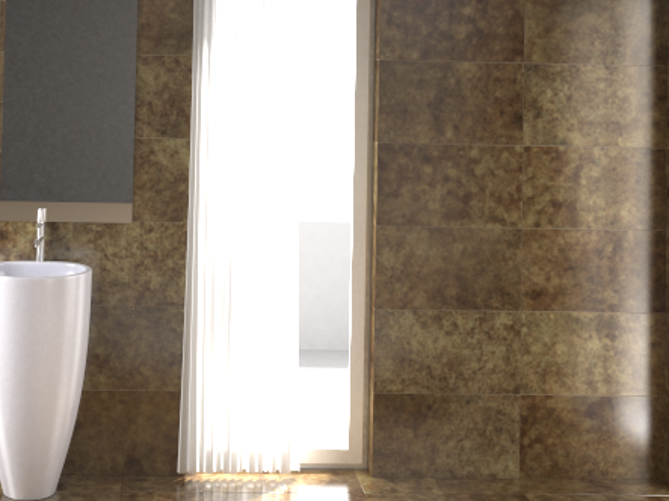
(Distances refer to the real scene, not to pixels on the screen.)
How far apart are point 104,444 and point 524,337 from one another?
6.09ft

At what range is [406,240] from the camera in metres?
5.77

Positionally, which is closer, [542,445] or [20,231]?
[20,231]

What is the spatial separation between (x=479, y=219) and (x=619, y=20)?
1.07 meters

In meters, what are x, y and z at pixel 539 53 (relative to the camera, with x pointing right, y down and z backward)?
(0.90, -0.86, -5.73)

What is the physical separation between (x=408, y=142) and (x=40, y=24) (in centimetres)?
167

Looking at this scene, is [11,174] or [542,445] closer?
[11,174]

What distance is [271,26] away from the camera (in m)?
5.53

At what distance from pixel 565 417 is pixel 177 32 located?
2.36m

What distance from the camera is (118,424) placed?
572cm

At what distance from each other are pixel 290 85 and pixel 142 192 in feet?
2.57

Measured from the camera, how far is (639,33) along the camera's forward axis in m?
5.77

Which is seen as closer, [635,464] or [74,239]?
[74,239]

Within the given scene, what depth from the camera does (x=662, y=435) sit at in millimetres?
6039

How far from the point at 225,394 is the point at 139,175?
39.0 inches

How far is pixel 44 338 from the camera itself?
5194 mm

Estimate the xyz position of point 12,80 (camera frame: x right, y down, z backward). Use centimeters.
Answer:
(-136, -71, -544)

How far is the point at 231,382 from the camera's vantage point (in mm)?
5723

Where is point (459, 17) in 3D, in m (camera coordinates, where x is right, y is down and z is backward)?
(0.55, -1.01, -5.66)

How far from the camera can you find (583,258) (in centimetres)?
588

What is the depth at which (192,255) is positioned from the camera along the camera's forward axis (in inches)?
221
